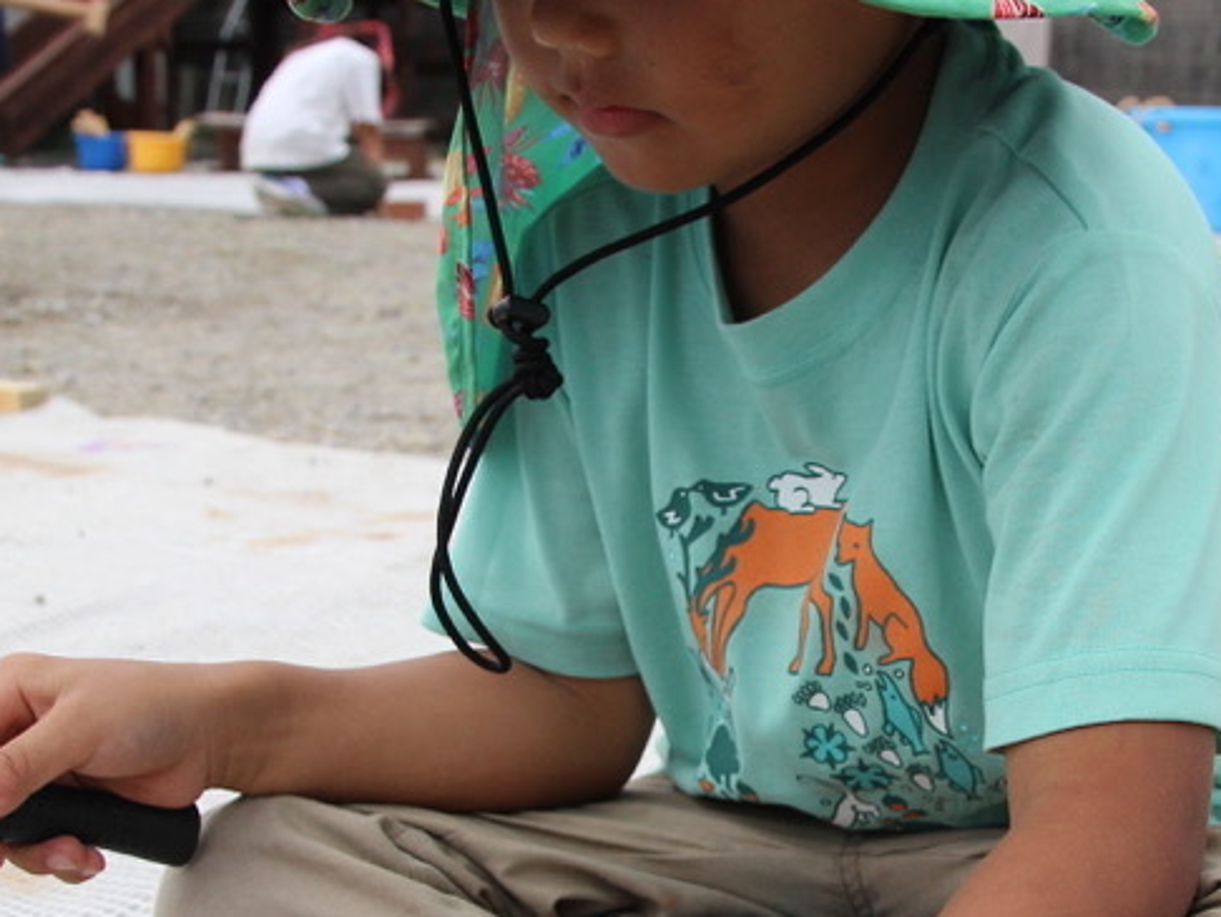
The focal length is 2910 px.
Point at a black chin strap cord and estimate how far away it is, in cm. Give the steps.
Position in the image: (536, 310)
Opposite edges: (438, 619), (920, 21)
Size in pixels = √((920 − 438)² + (619 − 21)²) = 768 px
Real size ≈ 25.1 cm
Distance = focal length × real size ÷ size in pixels = 2910 × 25.1 ÷ 768 = 95.1 cm
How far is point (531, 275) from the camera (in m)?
0.976
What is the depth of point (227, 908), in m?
0.928
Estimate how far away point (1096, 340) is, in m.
0.815
